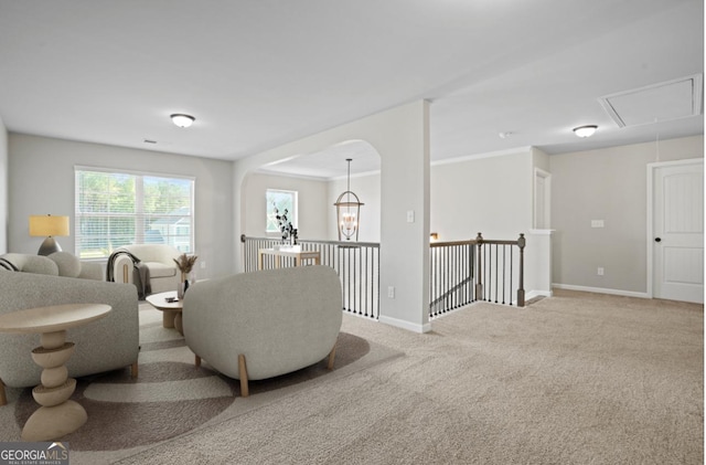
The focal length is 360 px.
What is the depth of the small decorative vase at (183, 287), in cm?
345.7
